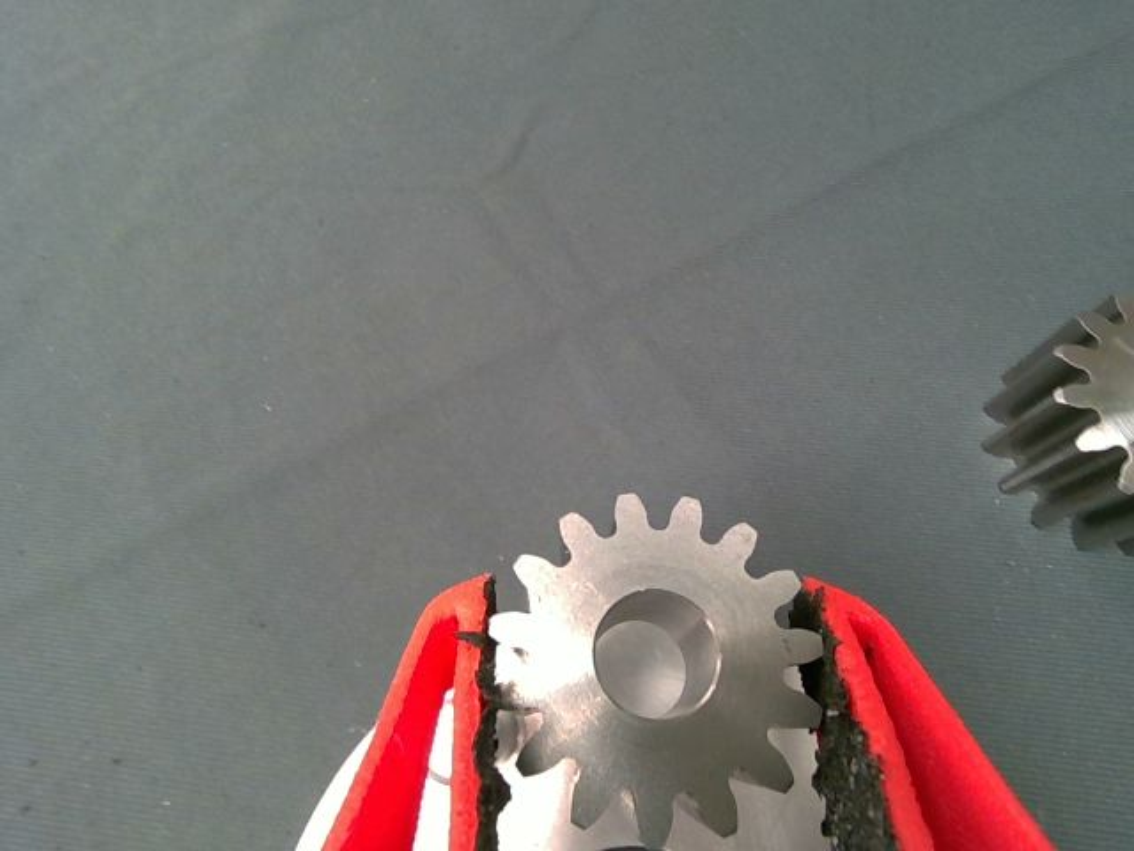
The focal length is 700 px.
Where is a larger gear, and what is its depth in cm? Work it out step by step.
Location: (675, 584)
Opposite edges: (625, 495), (691, 802)
Size in the image = √((691 - 625)² + (802 - 495)²) = 314 px
Actual size ≈ 3.6 cm
Distance from the camera = focal length × actual size / size in the image = 700 × 3.6 / 314 = 8.0 cm
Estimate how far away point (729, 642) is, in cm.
8.2
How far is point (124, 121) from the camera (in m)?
0.214
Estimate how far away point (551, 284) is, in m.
0.186
